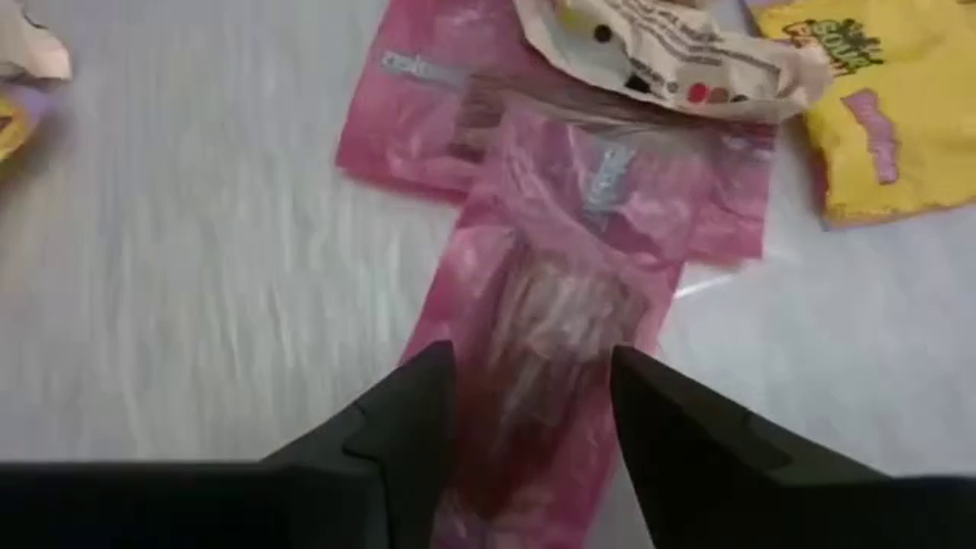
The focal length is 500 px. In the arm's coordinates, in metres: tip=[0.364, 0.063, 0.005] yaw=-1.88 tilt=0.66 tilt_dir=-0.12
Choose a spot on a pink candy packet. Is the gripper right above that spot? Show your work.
Pink candy packet: at (557, 311)
Going straight down, the gripper lands at: (537, 361)
Offset right in the picture ≈ 0.005 m
Offset up in the picture ≈ 0.012 m
Picture right, in the arm's axes = (cos(yaw), sin(yaw)) = (cos(-1.88), sin(-1.88)) = (-0.304, -0.953)
Picture up, in the arm's axes = (-sin(yaw), cos(yaw)) = (0.953, -0.304)
Move = offset right · picture right + offset up · picture up = 0.005 · (-0.304, -0.953) + 0.012 · (0.953, -0.304) = (0.010, -0.008) m
New position = tip + move = (0.364, 0.063) + (0.010, -0.008) = (0.374, 0.055) m
Length of the move = √(0.010² + (-0.008)²) = 0.013 m
Lined up (within 0.02 m)? 0.013 < 0.02, so yes
